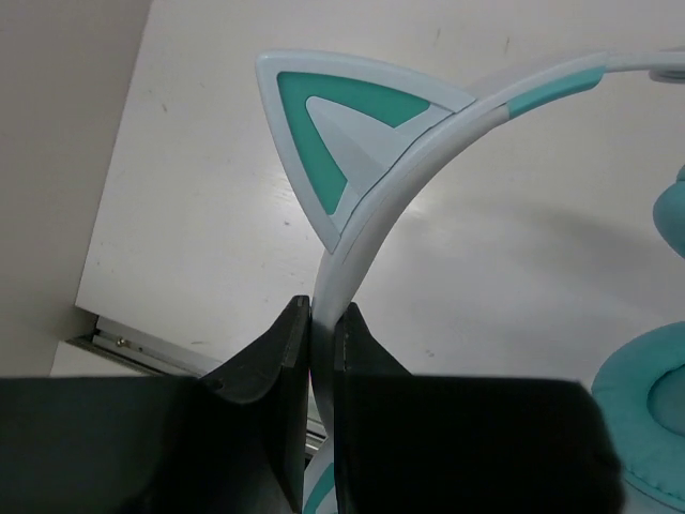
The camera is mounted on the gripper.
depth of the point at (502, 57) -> 378 mm
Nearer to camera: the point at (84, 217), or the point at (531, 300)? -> The point at (531, 300)
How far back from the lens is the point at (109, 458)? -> 31 mm
